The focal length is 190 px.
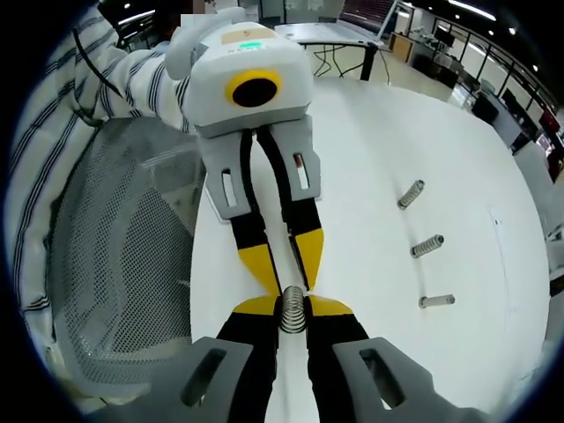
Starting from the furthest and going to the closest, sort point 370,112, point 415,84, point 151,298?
1. point 415,84
2. point 370,112
3. point 151,298

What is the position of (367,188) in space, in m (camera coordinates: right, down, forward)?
(0.113, -0.040, 0.256)

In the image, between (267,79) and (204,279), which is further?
(204,279)

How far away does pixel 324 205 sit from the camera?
0.804 ft

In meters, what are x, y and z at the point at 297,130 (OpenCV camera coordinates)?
(0.006, -0.061, 0.125)

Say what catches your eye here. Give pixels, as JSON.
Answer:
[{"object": "spring", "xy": [294, 313]}]

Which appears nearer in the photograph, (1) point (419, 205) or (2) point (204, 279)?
(2) point (204, 279)

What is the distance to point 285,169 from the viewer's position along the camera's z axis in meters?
0.127

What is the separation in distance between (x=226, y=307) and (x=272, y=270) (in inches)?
4.55

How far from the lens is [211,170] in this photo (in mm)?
118

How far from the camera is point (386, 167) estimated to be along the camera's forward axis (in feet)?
0.895

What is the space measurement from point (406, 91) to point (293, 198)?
62.5cm

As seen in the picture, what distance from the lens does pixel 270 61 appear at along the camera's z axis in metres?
0.062

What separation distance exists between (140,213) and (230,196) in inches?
7.24

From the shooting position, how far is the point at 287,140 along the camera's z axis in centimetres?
12.5

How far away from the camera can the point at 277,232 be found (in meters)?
0.231

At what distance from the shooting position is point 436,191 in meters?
0.252

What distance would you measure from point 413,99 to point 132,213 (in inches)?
28.76
